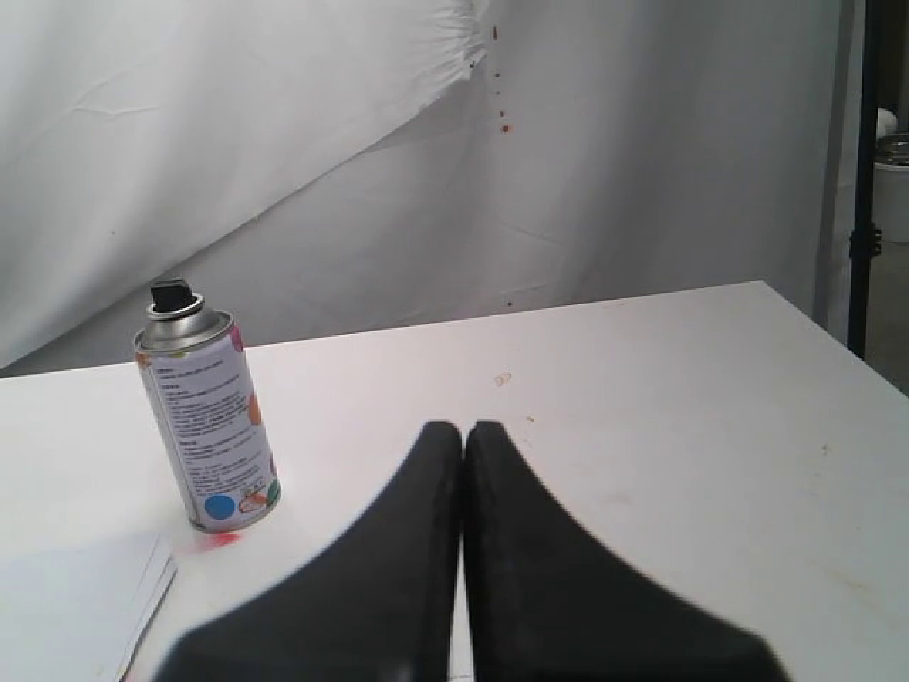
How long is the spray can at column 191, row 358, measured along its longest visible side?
0.162 metres.
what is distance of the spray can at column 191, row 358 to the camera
0.403 metres, roughly.
